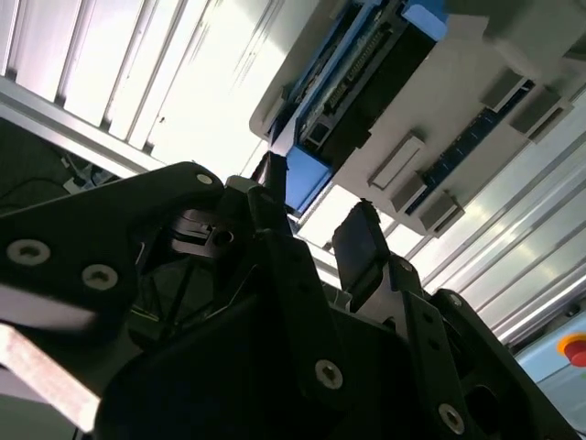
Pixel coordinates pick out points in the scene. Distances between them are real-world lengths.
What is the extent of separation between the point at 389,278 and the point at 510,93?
23.3 cm

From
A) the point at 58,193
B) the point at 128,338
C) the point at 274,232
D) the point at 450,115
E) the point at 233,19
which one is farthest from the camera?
the point at 58,193

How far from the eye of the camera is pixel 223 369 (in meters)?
0.065

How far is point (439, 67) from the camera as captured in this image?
0.919 ft

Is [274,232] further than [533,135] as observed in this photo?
No

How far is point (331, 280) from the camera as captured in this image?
405mm

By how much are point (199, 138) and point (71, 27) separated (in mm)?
125

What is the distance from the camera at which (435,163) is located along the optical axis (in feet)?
1.052

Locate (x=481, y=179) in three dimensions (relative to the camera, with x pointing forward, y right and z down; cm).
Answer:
(33.3, 17.5, -3.6)

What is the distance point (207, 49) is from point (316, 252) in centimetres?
21.8

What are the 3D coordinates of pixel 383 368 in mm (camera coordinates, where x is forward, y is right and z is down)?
(80, 20, 33)

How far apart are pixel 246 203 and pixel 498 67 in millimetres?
267

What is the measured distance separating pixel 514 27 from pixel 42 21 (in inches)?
12.54

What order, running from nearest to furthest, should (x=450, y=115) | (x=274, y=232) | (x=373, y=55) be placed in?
(x=274, y=232) < (x=373, y=55) < (x=450, y=115)

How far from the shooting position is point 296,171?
16.4 centimetres

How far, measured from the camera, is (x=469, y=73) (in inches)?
11.10

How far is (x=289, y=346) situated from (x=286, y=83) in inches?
10.44

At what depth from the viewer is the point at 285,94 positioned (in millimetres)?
289

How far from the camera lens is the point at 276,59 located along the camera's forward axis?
28.8cm

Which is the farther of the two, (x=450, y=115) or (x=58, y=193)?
(x=58, y=193)

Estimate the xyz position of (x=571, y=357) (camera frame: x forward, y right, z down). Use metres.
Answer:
(0.388, 0.303, 0.151)

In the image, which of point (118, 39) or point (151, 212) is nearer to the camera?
point (151, 212)

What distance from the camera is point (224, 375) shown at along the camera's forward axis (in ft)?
0.209
